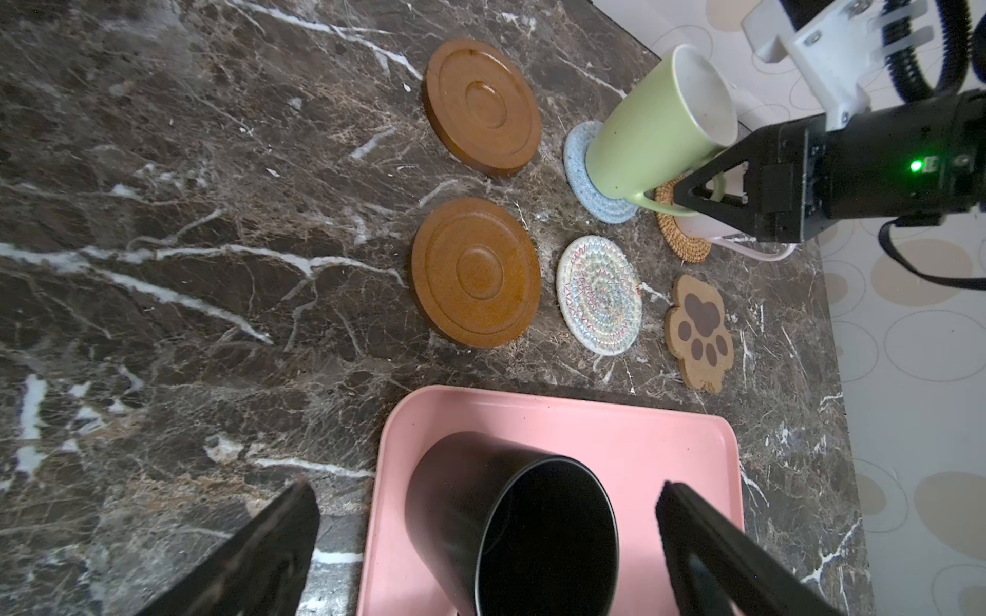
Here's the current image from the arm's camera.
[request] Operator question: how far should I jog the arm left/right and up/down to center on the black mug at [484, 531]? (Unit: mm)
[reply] left by 2mm, then down by 48mm
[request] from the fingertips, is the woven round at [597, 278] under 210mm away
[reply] no
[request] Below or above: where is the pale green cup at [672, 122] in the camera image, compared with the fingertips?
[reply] above
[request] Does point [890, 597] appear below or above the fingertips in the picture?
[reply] below
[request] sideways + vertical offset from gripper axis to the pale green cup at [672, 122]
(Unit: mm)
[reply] right by 137mm, then up by 87mm
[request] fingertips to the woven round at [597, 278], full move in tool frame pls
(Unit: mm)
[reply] right by 103mm, then down by 36mm, then forward by 239mm
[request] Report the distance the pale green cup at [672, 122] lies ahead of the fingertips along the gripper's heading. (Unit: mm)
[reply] 224mm
